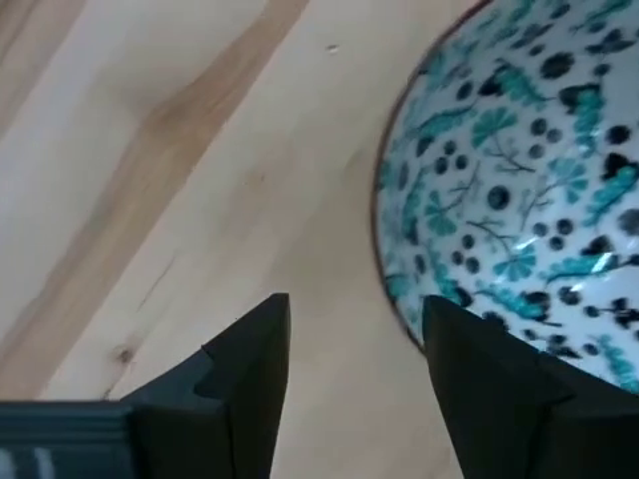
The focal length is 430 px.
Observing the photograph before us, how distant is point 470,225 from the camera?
0.520 ft

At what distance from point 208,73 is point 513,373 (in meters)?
0.134

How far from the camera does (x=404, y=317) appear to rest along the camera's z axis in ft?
0.368

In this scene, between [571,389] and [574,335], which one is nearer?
[571,389]

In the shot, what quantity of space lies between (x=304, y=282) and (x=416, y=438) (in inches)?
3.32

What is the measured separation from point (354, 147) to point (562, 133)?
0.244 ft

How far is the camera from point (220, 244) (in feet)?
0.525

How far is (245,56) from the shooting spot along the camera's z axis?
0.150m

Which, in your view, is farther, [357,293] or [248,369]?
[357,293]

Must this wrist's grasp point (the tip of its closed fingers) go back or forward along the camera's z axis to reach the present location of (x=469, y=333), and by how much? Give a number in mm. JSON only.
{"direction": "back", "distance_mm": 27}

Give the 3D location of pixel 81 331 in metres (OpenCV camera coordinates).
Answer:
(-0.088, 0.034, 0.160)

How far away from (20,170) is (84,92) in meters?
0.035

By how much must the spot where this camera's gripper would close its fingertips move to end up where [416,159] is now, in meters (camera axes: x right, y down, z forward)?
(0.020, -0.047, 0.033)

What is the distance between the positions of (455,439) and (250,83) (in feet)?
0.417

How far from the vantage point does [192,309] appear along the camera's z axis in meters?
0.163

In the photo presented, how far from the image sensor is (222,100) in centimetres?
15.2

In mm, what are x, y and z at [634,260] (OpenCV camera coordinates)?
(109, 7, 147)

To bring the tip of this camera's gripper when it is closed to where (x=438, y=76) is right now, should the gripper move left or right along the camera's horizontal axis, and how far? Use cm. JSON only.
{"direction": "right", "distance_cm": 2.0}

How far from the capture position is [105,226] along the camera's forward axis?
155 mm

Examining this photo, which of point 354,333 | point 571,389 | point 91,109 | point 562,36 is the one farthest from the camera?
point 354,333

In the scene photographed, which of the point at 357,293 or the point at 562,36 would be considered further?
the point at 357,293

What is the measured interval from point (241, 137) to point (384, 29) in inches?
2.52

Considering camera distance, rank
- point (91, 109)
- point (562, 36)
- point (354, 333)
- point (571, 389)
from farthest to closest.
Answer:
point (354, 333), point (91, 109), point (562, 36), point (571, 389)

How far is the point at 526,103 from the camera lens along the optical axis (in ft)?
0.485

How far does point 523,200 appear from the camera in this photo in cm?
16.0

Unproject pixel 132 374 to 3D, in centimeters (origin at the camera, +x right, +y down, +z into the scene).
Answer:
(-7.1, 5.2, 16.4)

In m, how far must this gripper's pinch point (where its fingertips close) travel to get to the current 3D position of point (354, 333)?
0.064
